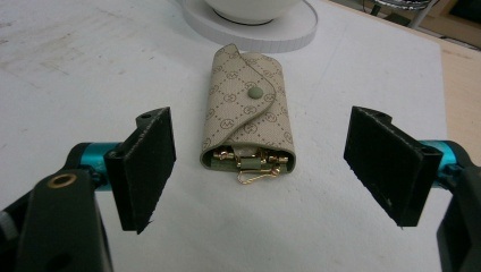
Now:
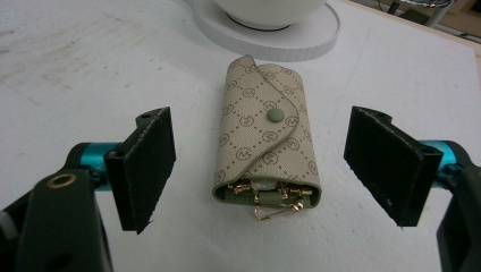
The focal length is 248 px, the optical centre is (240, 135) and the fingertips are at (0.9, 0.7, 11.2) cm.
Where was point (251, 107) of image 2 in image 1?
[234, 86]
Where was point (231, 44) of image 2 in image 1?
[218, 37]
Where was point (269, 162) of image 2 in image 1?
[249, 131]
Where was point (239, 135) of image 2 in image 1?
[224, 109]
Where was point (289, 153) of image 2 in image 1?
[267, 124]
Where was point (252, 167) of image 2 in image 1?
[234, 135]
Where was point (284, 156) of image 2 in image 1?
[262, 127]
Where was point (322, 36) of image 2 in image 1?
[301, 30]
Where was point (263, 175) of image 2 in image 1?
[244, 141]
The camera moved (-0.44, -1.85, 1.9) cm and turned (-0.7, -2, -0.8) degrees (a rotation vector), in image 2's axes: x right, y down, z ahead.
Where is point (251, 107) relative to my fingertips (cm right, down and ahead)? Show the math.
Same point in image 1: (234, 86)
Lens distortion: small
Corrected for the turn = (234, 86) rotated by (0.7, 2, 0.8) degrees = (243, 83)
Parallax in y = 83 − 107 = -24 px
Pixels from centre = 83 − 135 = -52 px
Depth = (focal length × move down − pixels from centre × move ahead) / parallax = (248 × (-1.85) − (-52) × 1.9) / (-24) = (-458.8 − (-98.8)) / (-24) = -360 / (-24) = 15.0 cm
Right of the camera = (x − centre x) × depth / focal length = (251 − 240) × 15.0 / 248 = 0.7 cm
Down from the camera = (y − centre y) × depth / focal length = (107 − 135) × 15.0 / 248 = -1.7 cm
From the fingertips = (right, down, depth) − fingertips = (0.7, -1.7, 15.0) − (0.9, 0.7, 11.2) = (-0.2, -2.4, 3.8) cm
Between the fingers? no
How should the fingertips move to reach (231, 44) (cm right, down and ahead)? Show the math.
Same point in image 1: (218, 37)
Lens distortion: small
Corrected for the turn = (218, 37) rotated by (0.7, 2, 0.8) degrees = (228, 33)
Parallax in y = 33 − 44 = -11 px
Pixels from centre = 33 − 135 = -102 px
Depth = (focal length × move down − pixels from centre × move ahead) / parallax = (248 × (-1.85) − (-102) × 1.9) / (-11) = (-458.8 − (-193.8)) / (-11) = -265 / (-11) = 24.1 cm
Right of the camera = (x − centre x) × depth / focal length = (231 − 240) × 24.1 / 248 = -0.9 cm
Down from the camera = (y − centre y) × depth / focal length = (44 − 135) × 24.1 / 248 = -8.8 cm
From the fingertips = (right, down, depth) − fingertips = (-0.9, -8.8, 24.1) − (0.9, 0.7, 11.2) = (-1.8, -9.5, 12.9) cm
Between the fingers? no
